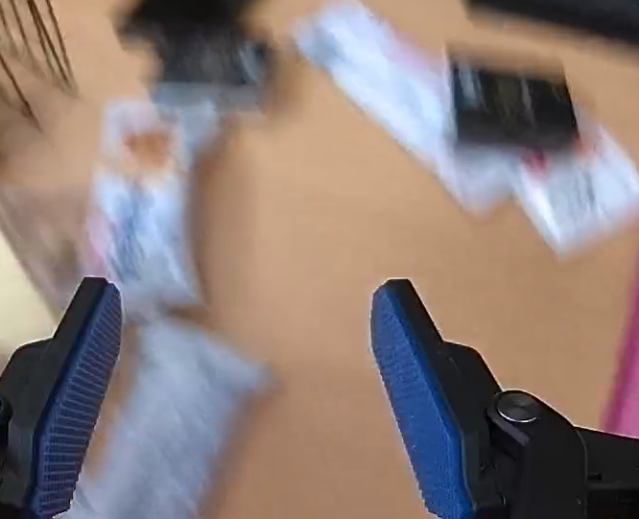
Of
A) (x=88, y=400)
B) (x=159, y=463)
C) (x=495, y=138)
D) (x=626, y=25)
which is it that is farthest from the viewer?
(x=626, y=25)

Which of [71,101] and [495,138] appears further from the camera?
[71,101]

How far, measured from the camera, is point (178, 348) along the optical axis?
0.223 m

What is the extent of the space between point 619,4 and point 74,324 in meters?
0.345

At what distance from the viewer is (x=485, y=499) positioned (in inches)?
2.83

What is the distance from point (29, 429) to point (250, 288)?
182 millimetres

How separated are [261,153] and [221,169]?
0.070 ft

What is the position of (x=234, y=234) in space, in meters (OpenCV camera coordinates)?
(-0.038, -0.011, 0.268)

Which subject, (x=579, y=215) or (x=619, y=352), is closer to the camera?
(x=619, y=352)

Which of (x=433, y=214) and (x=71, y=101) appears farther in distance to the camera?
(x=71, y=101)

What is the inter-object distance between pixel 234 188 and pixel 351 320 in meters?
0.087

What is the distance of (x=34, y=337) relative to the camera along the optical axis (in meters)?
0.202

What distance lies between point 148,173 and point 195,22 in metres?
0.123

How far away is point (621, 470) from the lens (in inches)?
2.99

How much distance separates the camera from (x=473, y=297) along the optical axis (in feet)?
0.808

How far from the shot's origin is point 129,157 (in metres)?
0.264

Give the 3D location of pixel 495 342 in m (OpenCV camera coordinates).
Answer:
(0.072, 0.036, 0.236)

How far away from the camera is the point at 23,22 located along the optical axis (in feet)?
1.168

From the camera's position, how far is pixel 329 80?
0.306m

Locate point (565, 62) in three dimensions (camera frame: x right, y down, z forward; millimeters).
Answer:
(142, -103, 302)

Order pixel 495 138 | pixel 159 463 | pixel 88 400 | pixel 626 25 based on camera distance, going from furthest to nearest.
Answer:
pixel 626 25 → pixel 495 138 → pixel 159 463 → pixel 88 400

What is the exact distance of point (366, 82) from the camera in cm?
29.3

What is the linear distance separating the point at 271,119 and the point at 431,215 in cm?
9.8
